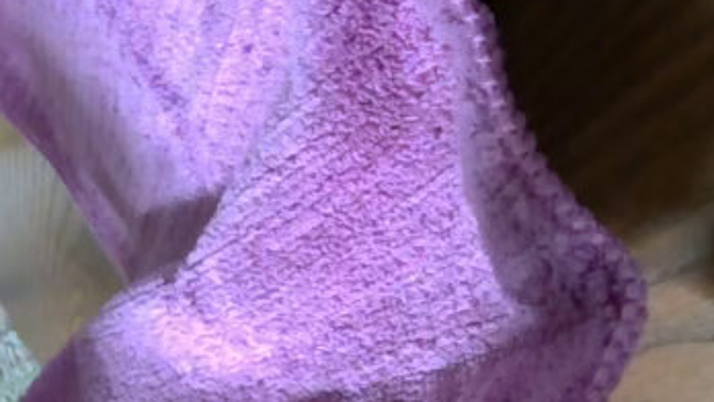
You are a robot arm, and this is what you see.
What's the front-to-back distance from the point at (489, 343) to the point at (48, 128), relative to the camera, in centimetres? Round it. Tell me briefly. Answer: 19 centimeters farther.
